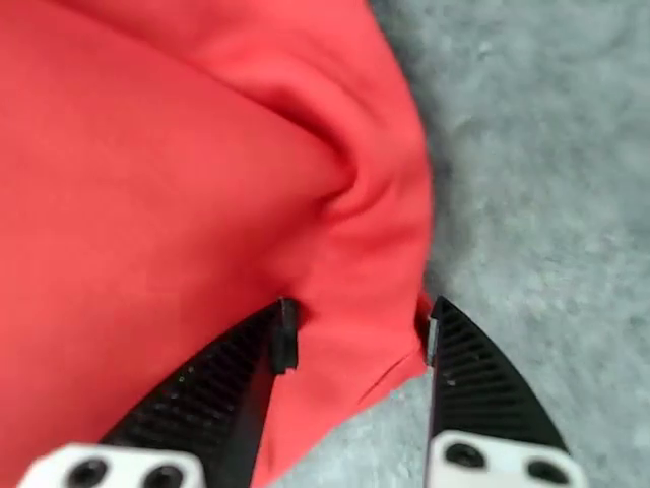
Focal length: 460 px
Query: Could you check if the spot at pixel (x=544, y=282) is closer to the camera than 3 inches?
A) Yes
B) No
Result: B
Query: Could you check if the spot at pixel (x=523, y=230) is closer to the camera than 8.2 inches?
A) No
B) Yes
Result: B
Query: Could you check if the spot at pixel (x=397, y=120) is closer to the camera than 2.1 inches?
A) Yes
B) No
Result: B
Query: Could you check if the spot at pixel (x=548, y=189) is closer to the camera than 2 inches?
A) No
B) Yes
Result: A
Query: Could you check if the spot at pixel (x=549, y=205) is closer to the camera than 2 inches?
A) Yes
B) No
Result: B
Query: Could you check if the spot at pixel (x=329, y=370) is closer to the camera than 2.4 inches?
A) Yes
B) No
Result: B
